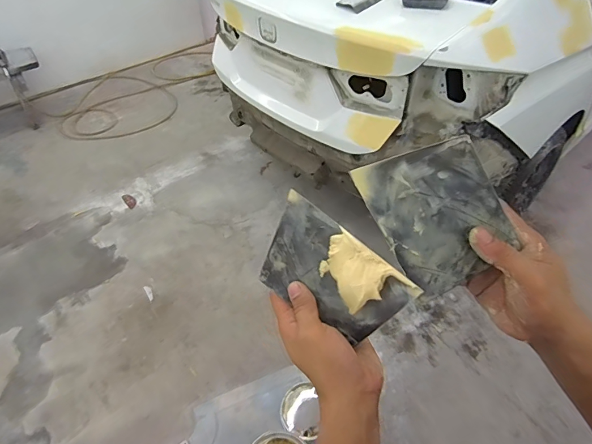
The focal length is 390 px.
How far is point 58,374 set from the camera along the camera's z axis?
5.396ft

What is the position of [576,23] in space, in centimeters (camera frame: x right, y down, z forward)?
(104.5, -73.8, 145.7)

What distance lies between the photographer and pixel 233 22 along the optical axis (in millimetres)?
1635

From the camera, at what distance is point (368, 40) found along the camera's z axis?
1158 mm

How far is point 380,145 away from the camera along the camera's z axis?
1372mm

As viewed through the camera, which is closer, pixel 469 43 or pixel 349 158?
pixel 469 43

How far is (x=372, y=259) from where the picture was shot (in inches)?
13.03

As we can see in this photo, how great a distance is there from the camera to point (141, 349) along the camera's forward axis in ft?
5.66

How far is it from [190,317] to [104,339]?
1.278 ft

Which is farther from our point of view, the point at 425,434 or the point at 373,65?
the point at 425,434

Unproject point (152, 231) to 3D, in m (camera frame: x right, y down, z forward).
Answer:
(-0.828, 0.054, 2.238)

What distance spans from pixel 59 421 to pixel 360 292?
1.67 meters

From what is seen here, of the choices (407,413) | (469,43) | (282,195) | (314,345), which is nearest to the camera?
(314,345)

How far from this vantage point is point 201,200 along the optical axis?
2458 millimetres

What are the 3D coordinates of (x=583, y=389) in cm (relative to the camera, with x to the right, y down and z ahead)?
(26.2, 15.3, 35.7)

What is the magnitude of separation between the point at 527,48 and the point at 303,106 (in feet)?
2.85

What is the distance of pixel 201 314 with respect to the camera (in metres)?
1.91

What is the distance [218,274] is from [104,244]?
63.6 centimetres

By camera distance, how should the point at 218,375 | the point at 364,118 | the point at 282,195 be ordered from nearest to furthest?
the point at 364,118
the point at 218,375
the point at 282,195

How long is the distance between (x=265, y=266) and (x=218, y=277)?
1.81 metres

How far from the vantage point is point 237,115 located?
228.1 cm

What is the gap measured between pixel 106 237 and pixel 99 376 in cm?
78.5

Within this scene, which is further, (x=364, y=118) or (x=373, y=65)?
(x=364, y=118)
